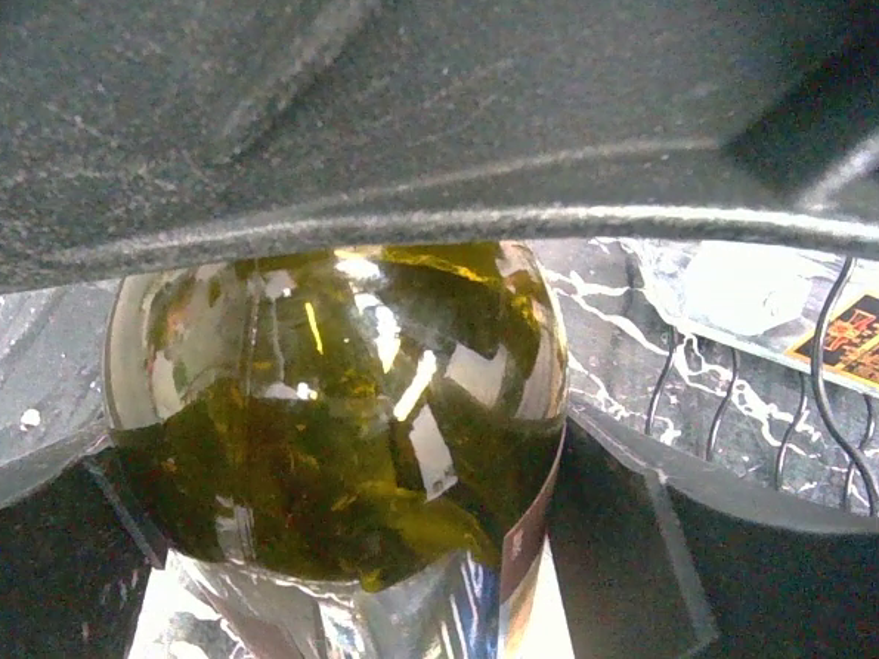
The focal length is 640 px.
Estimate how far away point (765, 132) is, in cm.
5.4
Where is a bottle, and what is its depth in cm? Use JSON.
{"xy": [339, 386], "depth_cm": 8.2}
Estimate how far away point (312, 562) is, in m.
0.09
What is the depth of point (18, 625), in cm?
7.4
